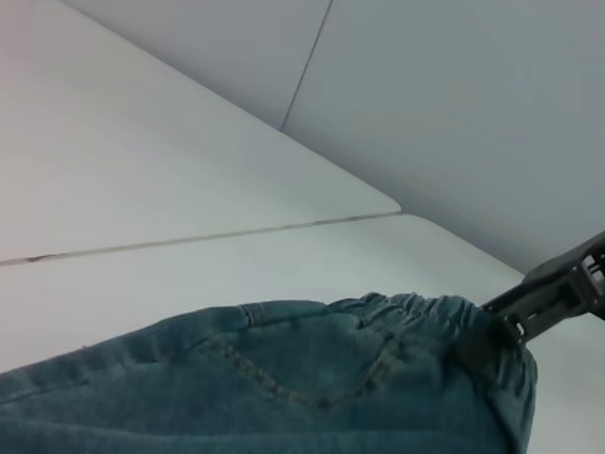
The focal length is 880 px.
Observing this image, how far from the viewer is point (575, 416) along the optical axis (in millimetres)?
561

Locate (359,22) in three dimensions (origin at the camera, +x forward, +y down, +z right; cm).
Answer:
(90.2, -20.7, 5.8)

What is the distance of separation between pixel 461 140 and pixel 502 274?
0.149 meters

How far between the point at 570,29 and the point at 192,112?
1.197ft

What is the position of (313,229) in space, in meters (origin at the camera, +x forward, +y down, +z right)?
(0.701, 0.002, 0.009)

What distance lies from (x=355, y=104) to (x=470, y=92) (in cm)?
12.4

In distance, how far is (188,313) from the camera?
1.471 feet

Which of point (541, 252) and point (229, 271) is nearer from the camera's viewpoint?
point (229, 271)

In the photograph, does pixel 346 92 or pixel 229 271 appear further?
pixel 346 92

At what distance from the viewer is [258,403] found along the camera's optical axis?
0.410 m

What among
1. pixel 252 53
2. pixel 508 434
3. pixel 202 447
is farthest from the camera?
pixel 252 53

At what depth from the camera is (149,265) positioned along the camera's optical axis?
527 mm

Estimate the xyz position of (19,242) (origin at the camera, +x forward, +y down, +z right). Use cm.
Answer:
(49.3, 0.9, -15.4)

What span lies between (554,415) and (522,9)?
16.48 inches

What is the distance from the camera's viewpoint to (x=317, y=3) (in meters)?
0.924

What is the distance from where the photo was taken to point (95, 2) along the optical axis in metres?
1.063

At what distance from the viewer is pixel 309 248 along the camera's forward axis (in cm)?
65.9

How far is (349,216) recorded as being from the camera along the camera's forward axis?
2.529 feet

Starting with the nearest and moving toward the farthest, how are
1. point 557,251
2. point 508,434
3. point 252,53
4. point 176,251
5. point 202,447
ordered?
point 202,447
point 508,434
point 176,251
point 557,251
point 252,53

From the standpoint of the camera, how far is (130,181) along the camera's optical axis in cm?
64.2

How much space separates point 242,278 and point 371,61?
409 millimetres

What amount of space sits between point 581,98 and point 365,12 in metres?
0.235

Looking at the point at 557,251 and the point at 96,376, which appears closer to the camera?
the point at 96,376
